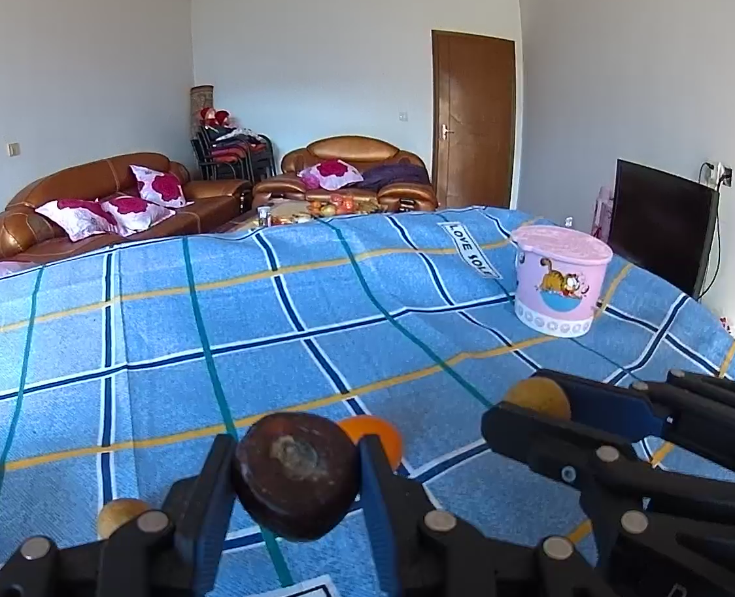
What's the difference between how far the spot at pixel 163,93 is and how far the held dark fruit seen at 297,475 is from the camera?
approx. 312.9 cm
How do the pink tub seen at 559,280 and the spot at pixel 419,112 compare, which is closer to the camera?
the pink tub seen at 559,280
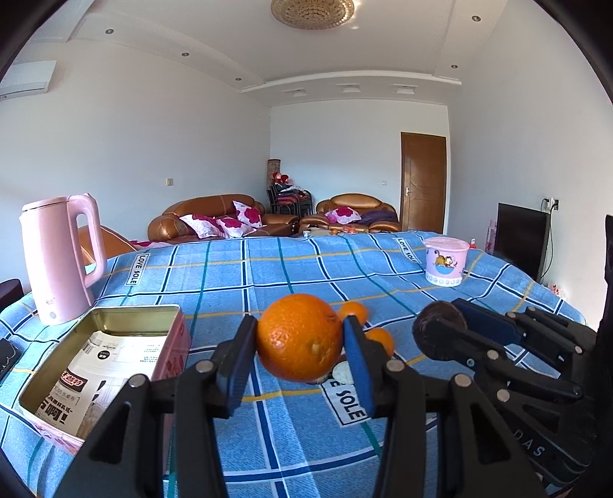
What's the difference between how far the wooden door seen at 423,182 is and how far the blue checked cloth seen at 291,268 is from the camera?
approx. 324.4 cm
How do the pink lidded cup seen at 446,261 and the spot at pixel 114,372 compare, which is closer to the camera?
the spot at pixel 114,372
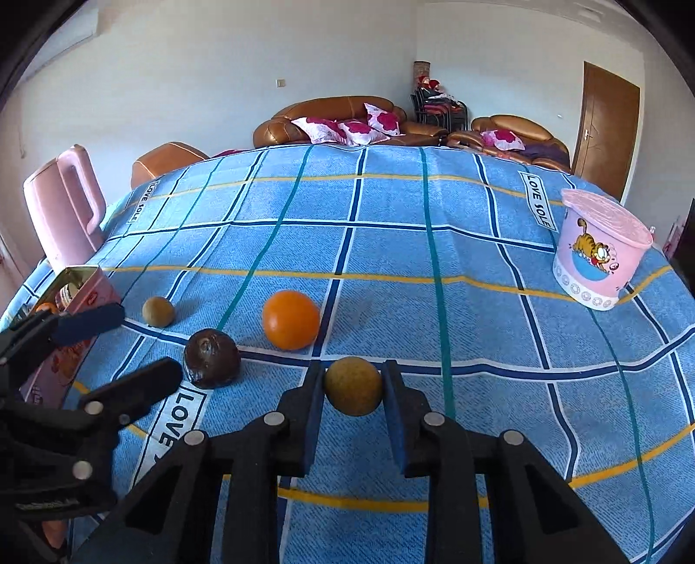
What's the difference between how far the spot at pixel 398,208 is and how far the spot at pixel 382,430 is from the camera?
approx. 15.3 cm
How do the spot at pixel 547,259 and the spot at pixel 347,401 compare, which is closer to the camera?
the spot at pixel 347,401
